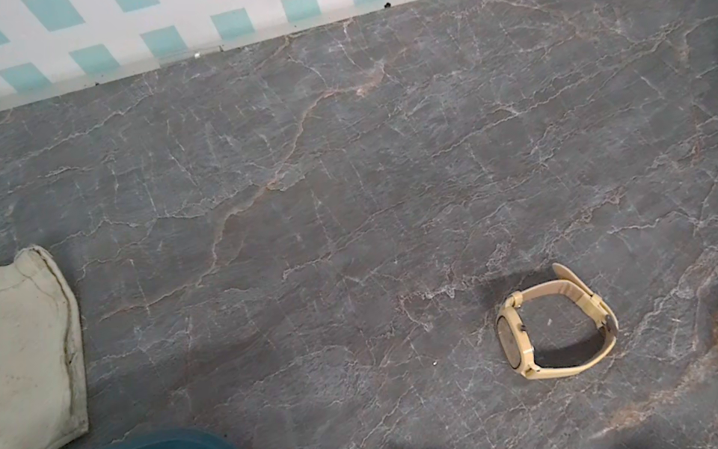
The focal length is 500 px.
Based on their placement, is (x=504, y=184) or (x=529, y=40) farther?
(x=529, y=40)

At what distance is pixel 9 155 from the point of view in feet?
1.40

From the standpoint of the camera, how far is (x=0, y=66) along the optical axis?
0.46 metres

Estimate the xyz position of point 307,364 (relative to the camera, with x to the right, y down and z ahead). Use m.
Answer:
(-0.030, 0.081, 0.309)

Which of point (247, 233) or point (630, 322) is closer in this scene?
point (630, 322)

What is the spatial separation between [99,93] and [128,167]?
77 millimetres

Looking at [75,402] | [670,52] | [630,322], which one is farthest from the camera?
[670,52]

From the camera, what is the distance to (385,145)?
367 millimetres

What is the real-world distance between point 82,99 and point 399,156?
0.26 m

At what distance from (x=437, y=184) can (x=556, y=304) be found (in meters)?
0.11

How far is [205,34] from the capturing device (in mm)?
466

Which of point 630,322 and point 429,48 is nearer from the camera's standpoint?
point 630,322

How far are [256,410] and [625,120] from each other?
306 mm

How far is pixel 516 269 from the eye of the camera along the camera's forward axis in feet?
1.01

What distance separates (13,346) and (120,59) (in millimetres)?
243

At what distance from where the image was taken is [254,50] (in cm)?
42.9

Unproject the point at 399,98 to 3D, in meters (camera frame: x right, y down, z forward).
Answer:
(0.033, -0.088, 0.383)

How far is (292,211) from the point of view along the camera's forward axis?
0.36 m

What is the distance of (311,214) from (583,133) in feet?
0.65

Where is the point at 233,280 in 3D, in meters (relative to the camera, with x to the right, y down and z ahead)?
(-0.080, 0.036, 0.343)

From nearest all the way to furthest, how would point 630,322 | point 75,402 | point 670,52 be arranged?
1. point 630,322
2. point 75,402
3. point 670,52

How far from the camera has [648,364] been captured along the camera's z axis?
270mm

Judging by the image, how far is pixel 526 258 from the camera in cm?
31.1
